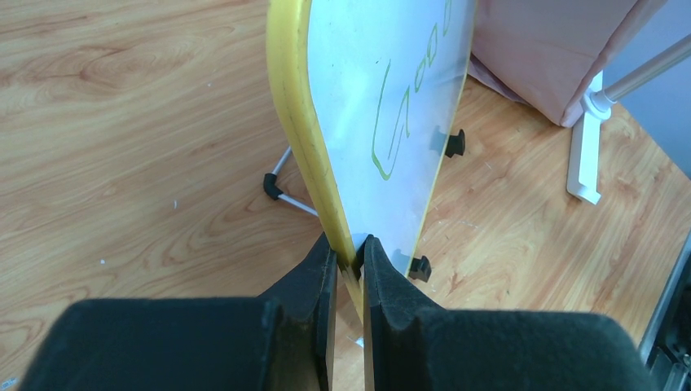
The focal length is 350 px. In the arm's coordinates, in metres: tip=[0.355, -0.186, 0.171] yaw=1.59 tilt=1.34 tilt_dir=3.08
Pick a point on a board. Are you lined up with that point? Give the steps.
Board: pixel (367, 59)
Spot straight below the gripper: (350, 242)
Gap right in the image ≈ -0.015 m (as if seen from straight overhead; perspective puts the point's pixel right of the landing spot)
Gap up in the image ≈ 0.035 m
Image right, in the arm's axes = (cos(yaw), sin(yaw)) = (cos(1.59), sin(1.59)) = (-0.019, 1.000)
Image up, in the arm's axes = (-sin(yaw), cos(yaw)) = (-1.000, -0.019)
Move = gap right × image right + gap up × image up = -0.015 × (-0.019, 1.000) + 0.035 × (-1.000, -0.019) = (-0.035, -0.016) m
Target = tip + move = (0.355, -0.186) + (-0.035, -0.016) = (0.320, -0.202) m
Distance to move = √((-0.035)² + (-0.016)²) = 0.038 m
Lined up (within 0.02 m)? 0.038 ≥ 0.02, so no
